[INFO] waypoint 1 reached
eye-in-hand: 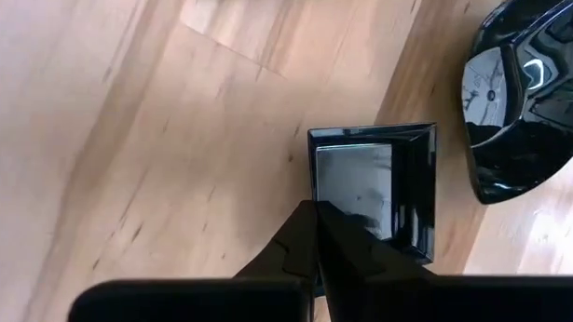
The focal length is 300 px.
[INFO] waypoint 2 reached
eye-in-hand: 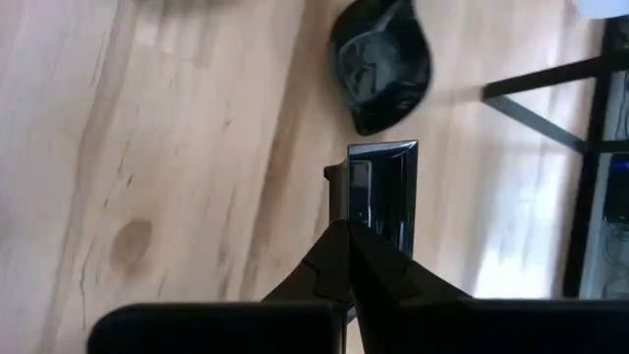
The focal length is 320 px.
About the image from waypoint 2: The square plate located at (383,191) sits 11.9 cm from the camera.
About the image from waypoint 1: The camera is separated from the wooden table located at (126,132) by 10.0 cm.
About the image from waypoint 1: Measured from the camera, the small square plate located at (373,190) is 11.9 cm away.
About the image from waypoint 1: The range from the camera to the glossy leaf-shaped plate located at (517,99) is 12.5 cm.
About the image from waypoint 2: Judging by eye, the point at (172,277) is 18.2 cm from the camera.
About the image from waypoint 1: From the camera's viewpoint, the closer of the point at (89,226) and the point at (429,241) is the point at (89,226).
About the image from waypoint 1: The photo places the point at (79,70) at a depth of 9.4 cm.
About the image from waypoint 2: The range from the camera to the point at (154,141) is 17.4 cm.
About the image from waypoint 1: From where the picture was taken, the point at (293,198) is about 12.3 cm away.
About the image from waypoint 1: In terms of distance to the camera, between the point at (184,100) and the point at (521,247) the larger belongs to the point at (521,247).
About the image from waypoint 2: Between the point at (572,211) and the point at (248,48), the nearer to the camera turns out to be the point at (248,48).
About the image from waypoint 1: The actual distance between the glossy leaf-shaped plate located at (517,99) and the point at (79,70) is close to 16.5 cm.
